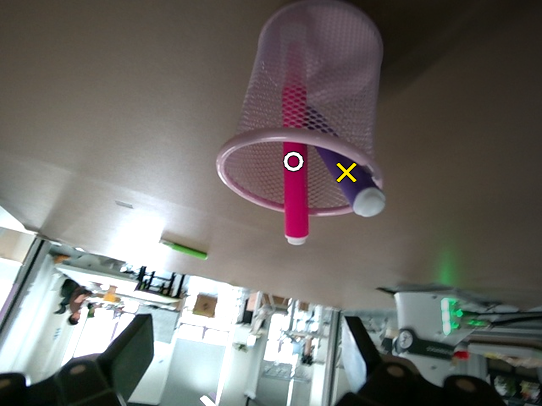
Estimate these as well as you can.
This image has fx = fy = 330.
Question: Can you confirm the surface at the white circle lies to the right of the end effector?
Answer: Yep

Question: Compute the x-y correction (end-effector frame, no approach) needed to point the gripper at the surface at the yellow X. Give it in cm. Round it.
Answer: The move is 5 centimeters right and 8 centimeters up.

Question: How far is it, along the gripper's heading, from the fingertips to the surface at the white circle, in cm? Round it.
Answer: Roughly 3 centimeters.

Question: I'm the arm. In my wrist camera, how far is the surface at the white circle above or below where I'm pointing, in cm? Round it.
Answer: Jog 8 centimeters up.

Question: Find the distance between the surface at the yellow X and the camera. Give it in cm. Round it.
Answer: 15 centimeters.

